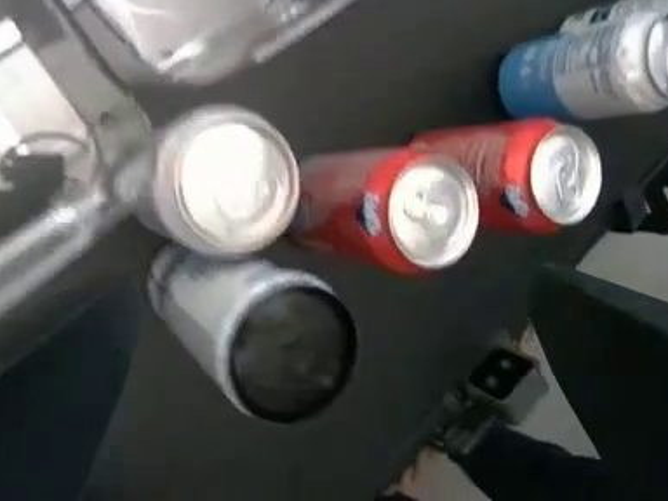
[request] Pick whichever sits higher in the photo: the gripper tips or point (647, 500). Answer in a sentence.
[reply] In the photo, the gripper tips appear higher than point (647, 500).
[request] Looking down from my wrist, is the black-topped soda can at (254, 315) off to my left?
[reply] Yes
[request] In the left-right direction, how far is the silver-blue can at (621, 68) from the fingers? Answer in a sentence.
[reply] It's 0.202 metres to the right.
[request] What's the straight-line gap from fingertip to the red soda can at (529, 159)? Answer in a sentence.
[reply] Distance is 0.231 metres.
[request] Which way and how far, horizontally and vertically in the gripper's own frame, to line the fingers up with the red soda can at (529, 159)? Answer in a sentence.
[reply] Shift 0.123 metres to the right and 0.030 metres down.
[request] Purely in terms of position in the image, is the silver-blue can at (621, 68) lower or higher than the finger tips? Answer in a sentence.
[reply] The silver-blue can at (621, 68) is higher in the image.
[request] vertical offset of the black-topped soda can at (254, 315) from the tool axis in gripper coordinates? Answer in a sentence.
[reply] Shift 0.056 metres down.
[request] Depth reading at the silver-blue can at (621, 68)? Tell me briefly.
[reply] Somewhere near 0.349 metres.
